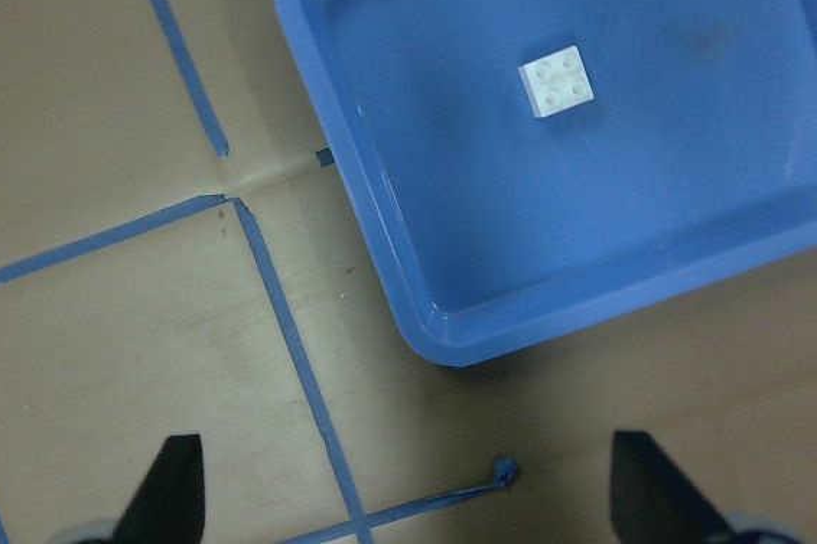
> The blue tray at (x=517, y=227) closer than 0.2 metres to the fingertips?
No
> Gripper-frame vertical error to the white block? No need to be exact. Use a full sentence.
Relative to where the jaws point in the wrist view, the white block is 0.10 metres up.
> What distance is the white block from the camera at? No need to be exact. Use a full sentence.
From the viewpoint of this photo, the white block is 0.39 metres away.
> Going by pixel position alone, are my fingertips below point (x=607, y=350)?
Yes.
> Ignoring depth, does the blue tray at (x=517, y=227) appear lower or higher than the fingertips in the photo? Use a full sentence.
In the photo, the blue tray at (x=517, y=227) appears higher than the fingertips.
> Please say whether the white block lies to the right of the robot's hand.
Yes
